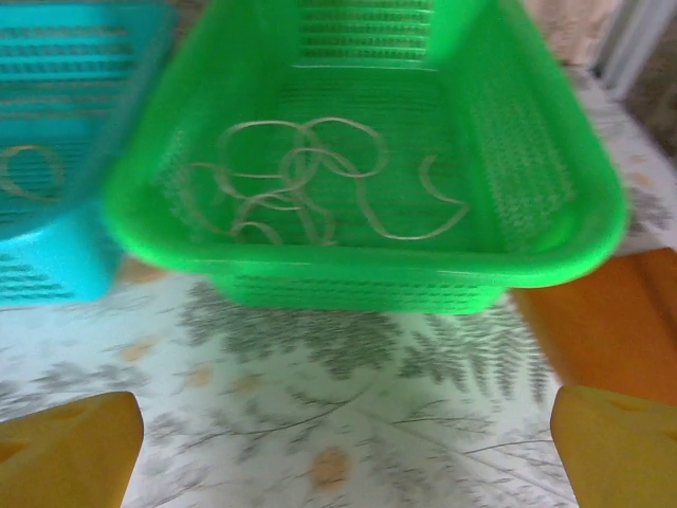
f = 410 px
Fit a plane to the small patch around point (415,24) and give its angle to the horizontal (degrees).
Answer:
79
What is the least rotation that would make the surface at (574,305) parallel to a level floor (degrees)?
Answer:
5
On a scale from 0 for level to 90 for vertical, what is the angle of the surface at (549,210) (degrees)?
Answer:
77
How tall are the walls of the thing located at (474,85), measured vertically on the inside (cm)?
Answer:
9.4
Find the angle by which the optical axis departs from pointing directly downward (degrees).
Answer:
38
